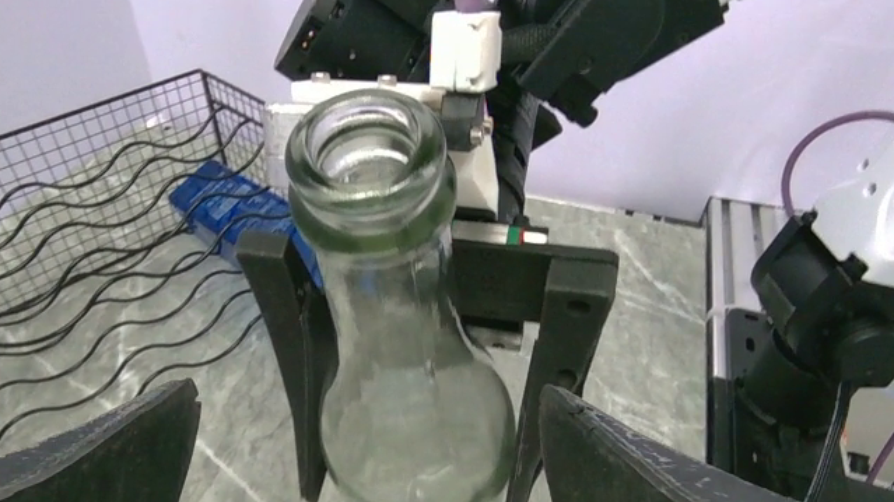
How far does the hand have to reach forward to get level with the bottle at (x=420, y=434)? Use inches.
0.6
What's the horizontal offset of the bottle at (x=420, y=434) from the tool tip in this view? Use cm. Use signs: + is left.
-1.5
